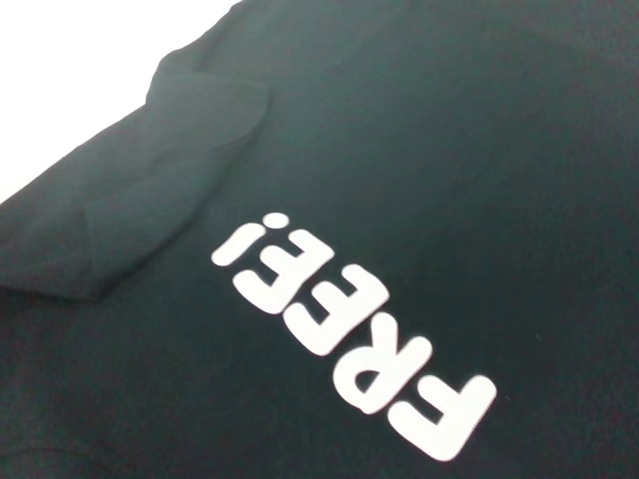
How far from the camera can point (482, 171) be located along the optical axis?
364 mm

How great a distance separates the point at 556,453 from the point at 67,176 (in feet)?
1.11

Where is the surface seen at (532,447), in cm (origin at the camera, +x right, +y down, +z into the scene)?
(9.2, 9.2, 27.1)

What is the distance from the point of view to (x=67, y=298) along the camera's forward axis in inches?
13.81

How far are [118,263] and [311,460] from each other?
165 millimetres

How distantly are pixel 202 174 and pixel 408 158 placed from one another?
0.13m

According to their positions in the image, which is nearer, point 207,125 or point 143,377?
point 143,377

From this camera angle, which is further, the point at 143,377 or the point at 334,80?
the point at 334,80

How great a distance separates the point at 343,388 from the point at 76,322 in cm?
15.7

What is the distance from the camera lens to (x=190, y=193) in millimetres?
384

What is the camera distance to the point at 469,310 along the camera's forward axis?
313 millimetres

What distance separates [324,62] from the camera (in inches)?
17.34

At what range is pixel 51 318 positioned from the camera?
13.59 inches

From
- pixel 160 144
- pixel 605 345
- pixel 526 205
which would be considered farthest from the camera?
pixel 160 144

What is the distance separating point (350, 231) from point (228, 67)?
0.18 metres

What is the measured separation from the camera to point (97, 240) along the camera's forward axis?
0.37 m

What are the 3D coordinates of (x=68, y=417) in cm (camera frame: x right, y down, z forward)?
(-13.0, 9.0, 31.0)

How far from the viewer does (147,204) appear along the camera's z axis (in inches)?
15.12

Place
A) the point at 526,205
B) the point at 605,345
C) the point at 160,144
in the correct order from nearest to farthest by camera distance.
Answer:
1. the point at 605,345
2. the point at 526,205
3. the point at 160,144

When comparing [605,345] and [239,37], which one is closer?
[605,345]

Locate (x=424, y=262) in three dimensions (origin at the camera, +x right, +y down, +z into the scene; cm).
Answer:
(5.5, 1.2, 33.3)

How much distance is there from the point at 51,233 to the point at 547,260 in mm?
294

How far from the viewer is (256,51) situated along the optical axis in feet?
1.50
